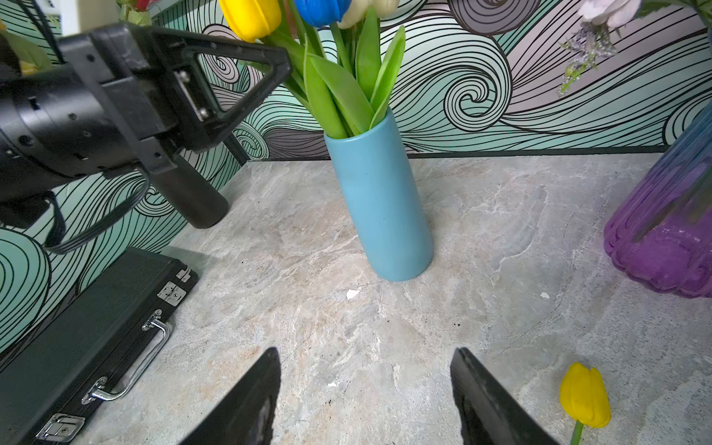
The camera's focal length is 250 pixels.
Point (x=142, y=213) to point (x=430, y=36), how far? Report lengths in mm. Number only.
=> 761
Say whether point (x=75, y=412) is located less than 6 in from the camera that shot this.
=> No
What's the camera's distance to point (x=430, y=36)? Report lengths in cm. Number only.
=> 42.2
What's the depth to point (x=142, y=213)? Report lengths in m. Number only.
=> 0.634
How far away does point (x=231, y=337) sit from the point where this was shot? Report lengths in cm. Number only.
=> 40.2
